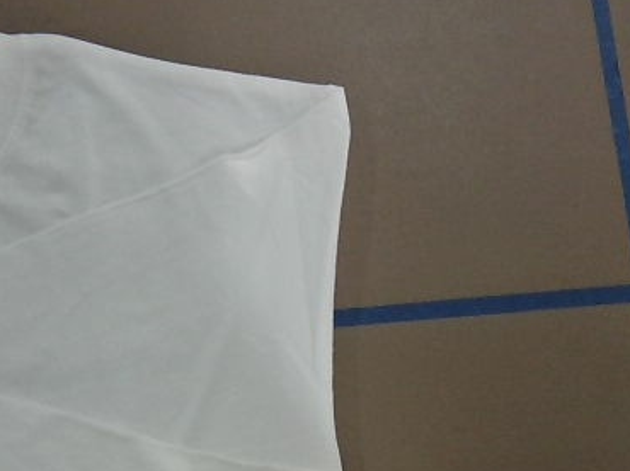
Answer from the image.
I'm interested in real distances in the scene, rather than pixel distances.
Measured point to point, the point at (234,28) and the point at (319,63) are 0.054 m apart.
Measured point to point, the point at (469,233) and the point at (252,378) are 0.143 m apart.
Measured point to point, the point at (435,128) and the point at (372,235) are 0.073 m apart.
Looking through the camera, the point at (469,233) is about 0.439 m away.
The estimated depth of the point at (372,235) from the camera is 0.436 m.
